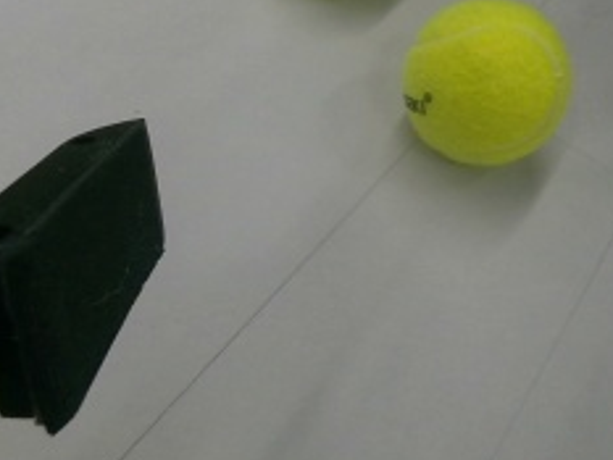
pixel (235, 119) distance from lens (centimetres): 24.8
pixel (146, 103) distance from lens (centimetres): 25.0
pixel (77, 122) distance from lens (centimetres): 24.2
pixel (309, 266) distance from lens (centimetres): 21.5
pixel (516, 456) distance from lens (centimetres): 18.5
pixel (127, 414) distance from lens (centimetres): 18.6
